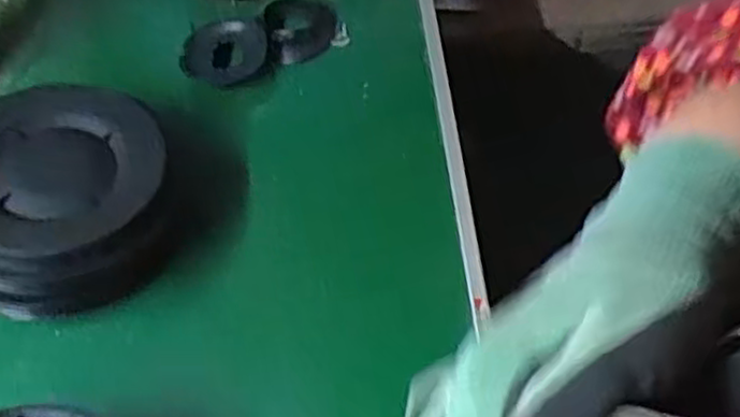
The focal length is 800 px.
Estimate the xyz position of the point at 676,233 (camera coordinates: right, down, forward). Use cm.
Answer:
(10.3, 0.8, 26.9)

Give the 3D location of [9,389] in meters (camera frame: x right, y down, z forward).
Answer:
(-0.197, 0.099, 0.434)

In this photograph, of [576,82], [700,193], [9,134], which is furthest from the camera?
[576,82]

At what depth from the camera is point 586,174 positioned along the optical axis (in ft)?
2.752

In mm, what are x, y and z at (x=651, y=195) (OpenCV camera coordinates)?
(101, -5, 287)

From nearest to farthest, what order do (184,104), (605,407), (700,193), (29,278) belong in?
1. (605,407)
2. (700,193)
3. (29,278)
4. (184,104)

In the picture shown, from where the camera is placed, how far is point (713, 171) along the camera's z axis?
282 millimetres

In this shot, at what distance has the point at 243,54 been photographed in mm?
566

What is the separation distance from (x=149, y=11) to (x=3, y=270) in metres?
0.262

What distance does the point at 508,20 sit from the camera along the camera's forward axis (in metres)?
0.799

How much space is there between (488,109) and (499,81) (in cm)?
3.0

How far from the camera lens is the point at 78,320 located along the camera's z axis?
1.508ft

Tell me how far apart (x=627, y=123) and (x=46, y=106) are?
341 mm

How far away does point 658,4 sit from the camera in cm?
78.5

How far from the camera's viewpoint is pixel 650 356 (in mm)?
233

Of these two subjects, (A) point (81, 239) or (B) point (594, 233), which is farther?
(A) point (81, 239)

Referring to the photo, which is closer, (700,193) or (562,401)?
(562,401)

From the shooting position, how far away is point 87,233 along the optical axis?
0.432 meters

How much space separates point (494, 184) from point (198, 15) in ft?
1.194

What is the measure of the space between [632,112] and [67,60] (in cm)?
43.8

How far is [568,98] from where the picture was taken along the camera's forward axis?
0.800 m

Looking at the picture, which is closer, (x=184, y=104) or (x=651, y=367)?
(x=651, y=367)

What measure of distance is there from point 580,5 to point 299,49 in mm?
341
